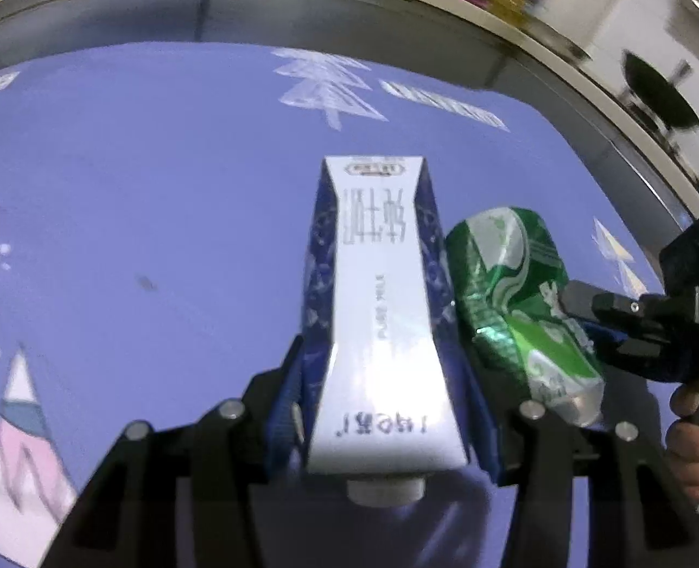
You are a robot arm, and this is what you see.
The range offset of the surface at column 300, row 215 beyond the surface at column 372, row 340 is 3 inches.
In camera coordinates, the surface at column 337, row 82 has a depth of 11 inches.
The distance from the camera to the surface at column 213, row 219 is 6 inches.
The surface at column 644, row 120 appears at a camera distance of 22 inches.
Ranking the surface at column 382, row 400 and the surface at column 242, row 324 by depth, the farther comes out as the surface at column 242, row 324.
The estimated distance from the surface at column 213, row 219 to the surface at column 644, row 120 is 41 inches.
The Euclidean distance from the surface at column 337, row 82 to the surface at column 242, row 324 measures 10 inches.
